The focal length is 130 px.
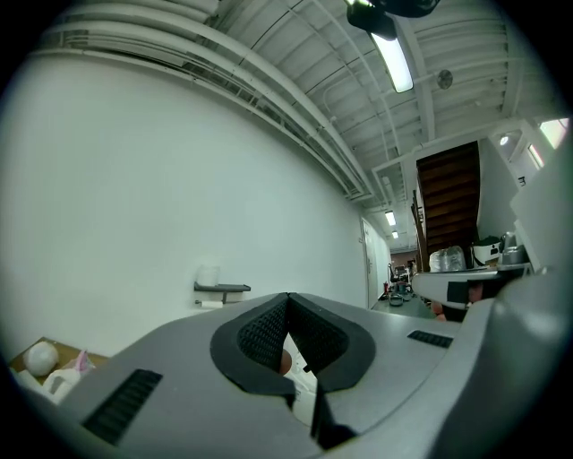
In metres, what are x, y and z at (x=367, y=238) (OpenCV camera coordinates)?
(2.032, 0.267, 3.102)

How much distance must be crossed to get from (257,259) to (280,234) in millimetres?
312

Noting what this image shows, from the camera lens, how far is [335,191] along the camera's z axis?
2.267 m

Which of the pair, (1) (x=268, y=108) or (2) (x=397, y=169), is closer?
(1) (x=268, y=108)

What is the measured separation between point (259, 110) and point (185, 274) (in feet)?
4.874

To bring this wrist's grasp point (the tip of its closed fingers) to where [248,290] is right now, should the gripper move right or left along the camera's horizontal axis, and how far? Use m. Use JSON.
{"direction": "left", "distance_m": 0.234}

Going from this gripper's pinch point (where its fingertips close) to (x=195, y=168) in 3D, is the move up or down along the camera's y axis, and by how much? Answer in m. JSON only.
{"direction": "up", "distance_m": 0.435}

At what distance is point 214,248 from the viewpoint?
2.406ft

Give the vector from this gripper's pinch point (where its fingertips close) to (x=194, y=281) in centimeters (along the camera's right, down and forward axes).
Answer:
(-50.1, 23.0, 51.0)

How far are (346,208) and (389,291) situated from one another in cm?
397.6

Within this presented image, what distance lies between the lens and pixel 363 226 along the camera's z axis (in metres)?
3.087

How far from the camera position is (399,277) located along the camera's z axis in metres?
4.667

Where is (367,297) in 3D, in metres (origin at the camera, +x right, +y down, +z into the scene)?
(1.749, 1.491, 2.491)

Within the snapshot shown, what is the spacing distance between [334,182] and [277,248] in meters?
1.899

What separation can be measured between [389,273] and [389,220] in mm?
2769

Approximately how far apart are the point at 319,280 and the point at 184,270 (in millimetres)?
1227

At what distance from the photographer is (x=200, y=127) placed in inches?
30.86

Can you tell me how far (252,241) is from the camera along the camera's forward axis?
0.926 m

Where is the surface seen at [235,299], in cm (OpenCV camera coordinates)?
(-30.9, 43.8, 74.3)

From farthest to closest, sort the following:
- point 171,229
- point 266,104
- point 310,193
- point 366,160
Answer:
1. point 366,160
2. point 310,193
3. point 266,104
4. point 171,229

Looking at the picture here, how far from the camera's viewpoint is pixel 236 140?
1.011 meters

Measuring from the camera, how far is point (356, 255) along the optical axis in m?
2.389

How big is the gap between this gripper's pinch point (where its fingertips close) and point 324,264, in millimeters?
1518

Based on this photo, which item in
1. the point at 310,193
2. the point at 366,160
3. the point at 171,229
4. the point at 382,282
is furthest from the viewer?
the point at 382,282

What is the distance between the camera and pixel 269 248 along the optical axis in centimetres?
101.8

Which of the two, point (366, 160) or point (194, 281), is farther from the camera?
point (366, 160)
